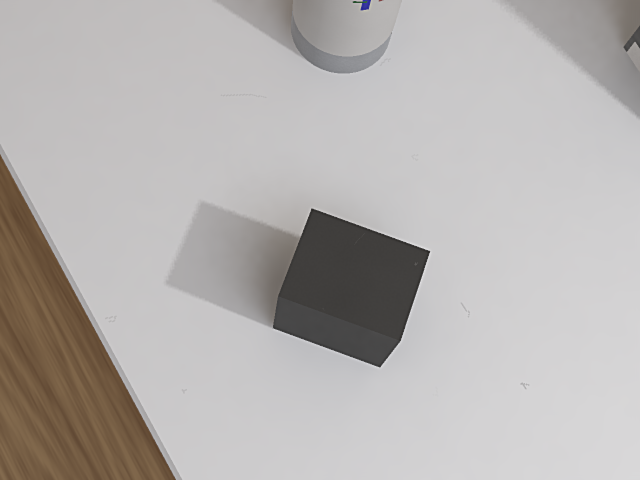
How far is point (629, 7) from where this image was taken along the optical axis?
0.431 meters

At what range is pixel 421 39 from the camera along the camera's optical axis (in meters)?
0.417

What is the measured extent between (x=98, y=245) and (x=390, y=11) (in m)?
0.148

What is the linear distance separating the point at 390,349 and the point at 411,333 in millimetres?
38

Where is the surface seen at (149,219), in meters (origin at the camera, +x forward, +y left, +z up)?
(0.380, 0.068, 0.008)

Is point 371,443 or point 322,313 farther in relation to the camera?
point 371,443

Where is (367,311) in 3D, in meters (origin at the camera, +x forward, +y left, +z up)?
(0.325, -0.016, -0.025)

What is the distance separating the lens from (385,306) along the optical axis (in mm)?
326

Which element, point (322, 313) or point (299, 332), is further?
point (299, 332)

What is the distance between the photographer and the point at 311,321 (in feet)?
1.116

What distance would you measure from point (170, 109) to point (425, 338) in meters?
0.142

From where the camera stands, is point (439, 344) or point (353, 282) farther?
point (439, 344)

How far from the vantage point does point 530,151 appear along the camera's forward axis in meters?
0.404

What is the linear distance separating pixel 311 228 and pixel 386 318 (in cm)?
4.1

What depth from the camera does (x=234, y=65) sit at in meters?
0.405

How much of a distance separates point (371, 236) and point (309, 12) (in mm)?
101

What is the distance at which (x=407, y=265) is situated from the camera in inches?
13.06

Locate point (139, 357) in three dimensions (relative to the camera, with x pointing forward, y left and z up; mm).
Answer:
(362, 69, -45)

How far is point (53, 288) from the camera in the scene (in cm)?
98.5

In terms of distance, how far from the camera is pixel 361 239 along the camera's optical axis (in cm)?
33.3

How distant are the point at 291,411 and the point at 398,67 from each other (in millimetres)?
156
